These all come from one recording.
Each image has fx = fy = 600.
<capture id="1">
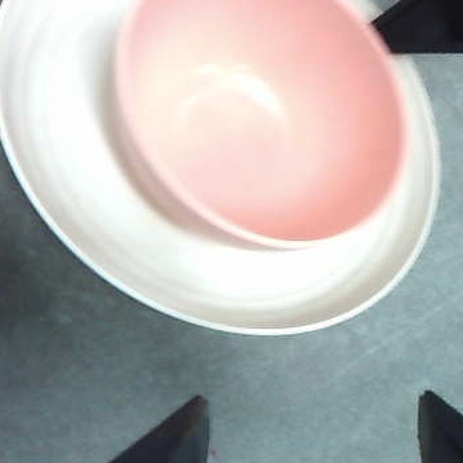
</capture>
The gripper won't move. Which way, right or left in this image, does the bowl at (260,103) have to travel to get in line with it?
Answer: Right
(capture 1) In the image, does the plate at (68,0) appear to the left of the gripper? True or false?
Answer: True
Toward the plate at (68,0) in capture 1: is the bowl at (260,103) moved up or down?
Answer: Up
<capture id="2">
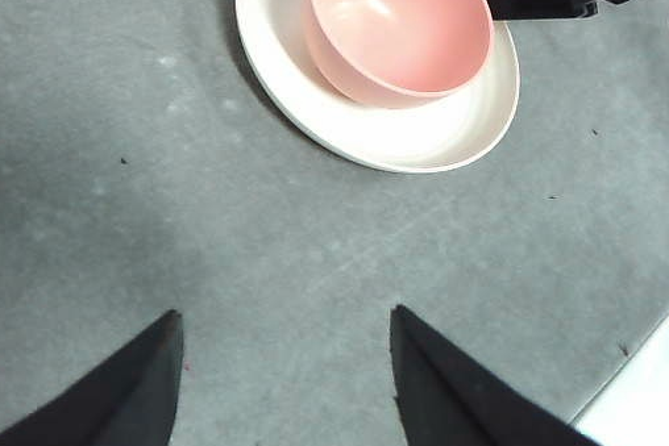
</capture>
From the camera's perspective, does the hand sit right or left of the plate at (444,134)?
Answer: Left
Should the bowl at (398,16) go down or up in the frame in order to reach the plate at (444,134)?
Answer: Down
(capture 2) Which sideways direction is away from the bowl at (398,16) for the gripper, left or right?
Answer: Left
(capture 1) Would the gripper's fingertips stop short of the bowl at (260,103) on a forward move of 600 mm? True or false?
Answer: False
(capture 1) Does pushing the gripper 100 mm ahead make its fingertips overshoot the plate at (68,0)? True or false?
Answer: False
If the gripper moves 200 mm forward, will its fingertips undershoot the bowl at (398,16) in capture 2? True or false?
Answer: True
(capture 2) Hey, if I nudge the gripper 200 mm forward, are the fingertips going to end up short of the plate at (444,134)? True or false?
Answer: True
